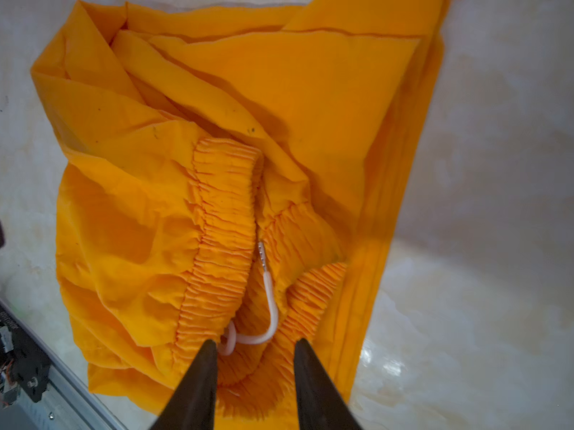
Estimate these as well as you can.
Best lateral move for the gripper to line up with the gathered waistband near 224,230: left.
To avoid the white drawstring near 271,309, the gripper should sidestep left.
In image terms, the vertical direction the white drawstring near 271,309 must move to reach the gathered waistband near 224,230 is up.
